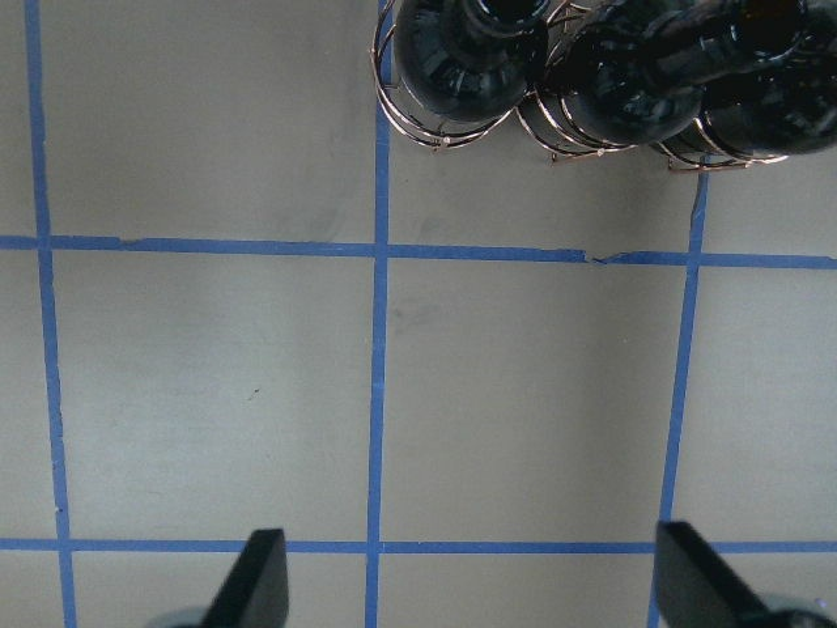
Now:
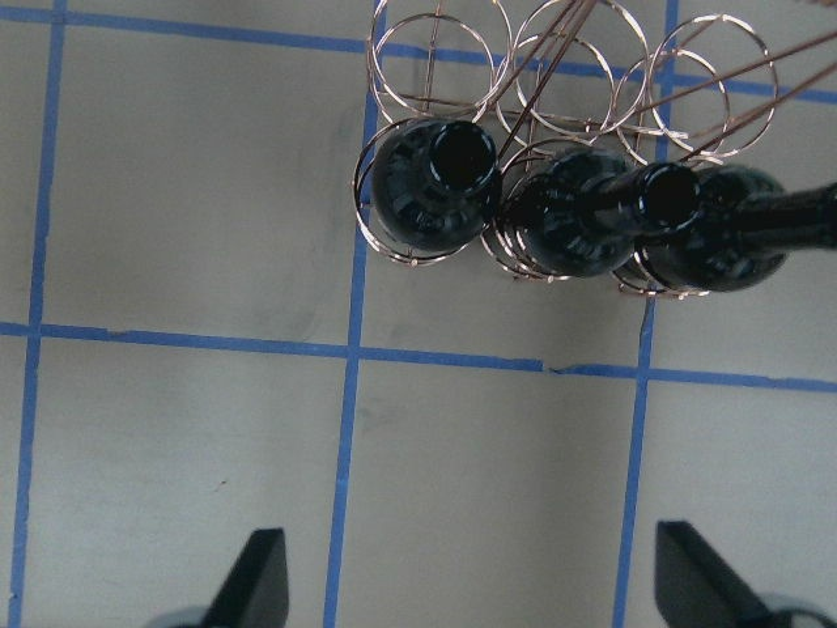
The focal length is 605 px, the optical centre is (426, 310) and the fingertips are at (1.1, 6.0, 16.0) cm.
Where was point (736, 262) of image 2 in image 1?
[821, 116]
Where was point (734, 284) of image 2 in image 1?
[813, 144]
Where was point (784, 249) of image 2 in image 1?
out of view
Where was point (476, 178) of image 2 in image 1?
[533, 3]
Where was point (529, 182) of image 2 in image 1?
[576, 37]
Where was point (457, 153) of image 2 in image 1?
out of view
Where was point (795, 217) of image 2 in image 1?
out of view
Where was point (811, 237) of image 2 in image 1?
out of view
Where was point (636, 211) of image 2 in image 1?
[726, 41]
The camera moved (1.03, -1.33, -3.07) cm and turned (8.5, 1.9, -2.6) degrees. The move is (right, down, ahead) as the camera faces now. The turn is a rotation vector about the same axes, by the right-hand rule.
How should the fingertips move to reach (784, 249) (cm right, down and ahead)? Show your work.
Match in image 1: out of view, so can't triangulate
Estimated depth ≈ 27.9 cm
Right of the camera = (x − centre x) × depth / focal length = (784 − 426) × 27.9 / 605 = 16.5 cm
Down from the camera = (y − centre y) × depth / focal length = (249 − 310) × 27.9 / 605 = -2.8 cm
From the fingertips = (right, down, depth) − fingertips = (16.5, -2.8, 27.9) − (1.1, 6.0, 16.0) = (15.4, -8.8, 11.9) cm
Between the fingers? no
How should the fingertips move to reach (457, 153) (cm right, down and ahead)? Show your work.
Match in image 1: out of view, so can't triangulate
Estimated depth ≈ 23.2 cm
Right of the camera = (x − centre x) × depth / focal length = (457 − 426) × 23.2 / 605 = 1.2 cm
Down from the camera = (y − centre y) × depth / focal length = (153 − 310) × 23.2 / 605 = -6.0 cm
From the fingertips = (right, down, depth) − fingertips = (1.2, -6.0, 23.2) − (1.1, 6.0, 16.0) = (0.1, -12.0, 7.2) cm
Between the fingers? no
